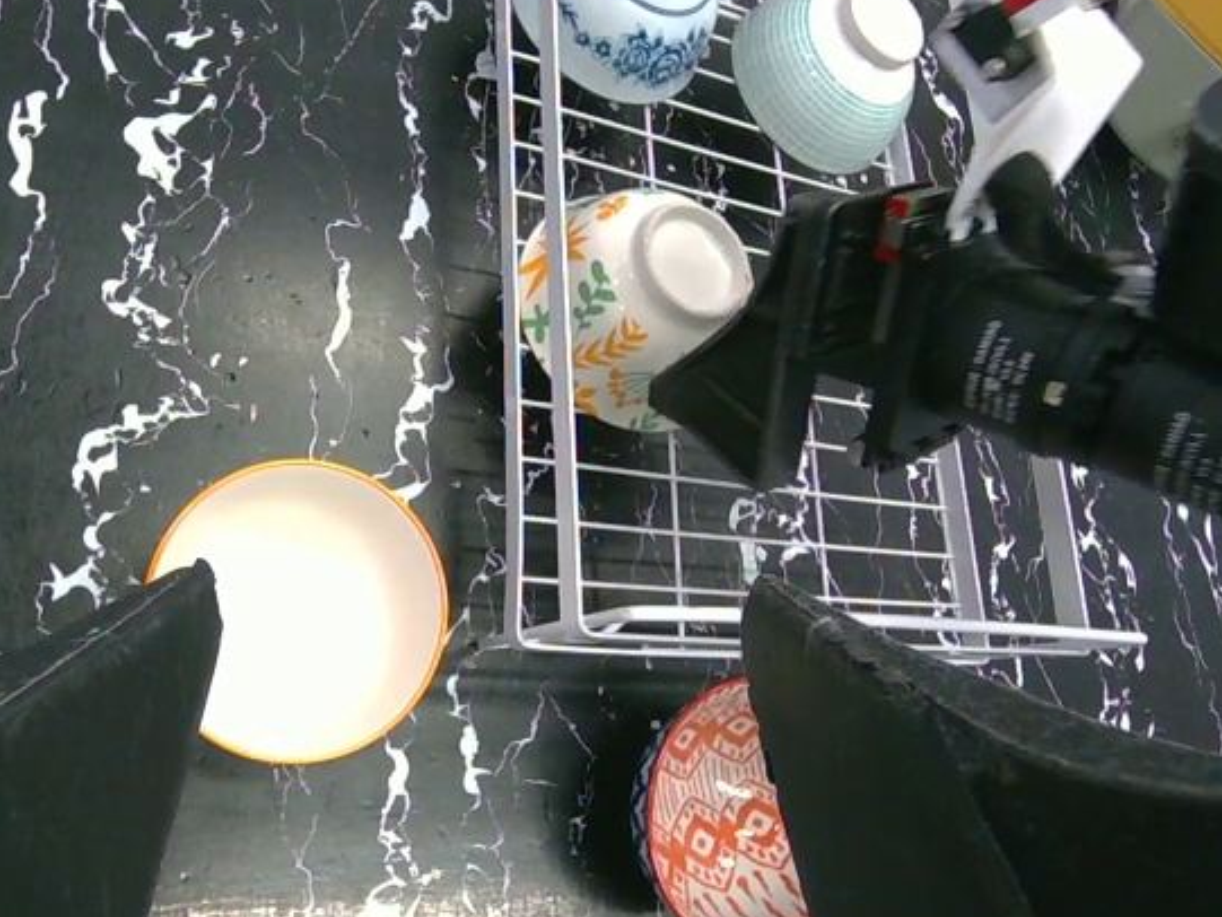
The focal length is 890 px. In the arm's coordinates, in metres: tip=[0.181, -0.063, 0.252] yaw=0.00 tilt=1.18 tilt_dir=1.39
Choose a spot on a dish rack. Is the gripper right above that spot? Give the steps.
Dish rack: pixel (635, 543)
Spot straight below the gripper: (270, 660)
Gap right in the image ≈ 0.182 m
Gap up in the image ≈ 0.065 m
Image right, in the arm's axes = (cos(yaw), sin(yaw)) = (cos(0.00), sin(0.00)) = (1.000, 0.000)
Image up, in the arm's axes = (-sin(yaw), cos(yaw)) = (0.000, 1.000)
Move = gap right · image right + gap up · image up = 0.182 · (1.000, 0.000) + 0.065 · (0.000, 1.000) = (0.182, 0.065) m
Target = tip + move = (0.181, -0.063) + (0.182, 0.065) = (0.363, 0.002) m
Length of the move = √(0.182² + 0.065²) = 0.193 m
Lined up (within 0.02 m)? 0.193 ≥ 0.02, so no
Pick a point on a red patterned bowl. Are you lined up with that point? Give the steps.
Red patterned bowl: pixel (721, 854)
Spot straight below the gripper: (270, 660)
Gap right in the image ≈ 0.215 m
Gap up in the image ≈ -0.082 m
Image right, in the arm's axes = (cos(yaw), sin(yaw)) = (cos(0.00), sin(0.00)) = (1.000, 0.000)
Image up, in the arm's axes = (-sin(yaw), cos(yaw)) = (0.000, 1.000)
Move = gap right · image right + gap up · image up = 0.215 · (1.000, 0.000) + (-0.082) · (0.000, 1.000) = (0.215, -0.082) m
Target = tip + move = (0.181, -0.063) + (0.215, -0.082) = (0.396, -0.145) m
Length of the move = √(0.215² + (-0.082)²) = 0.230 m
Lined up (within 0.02 m)? 0.230 ≥ 0.02, so no
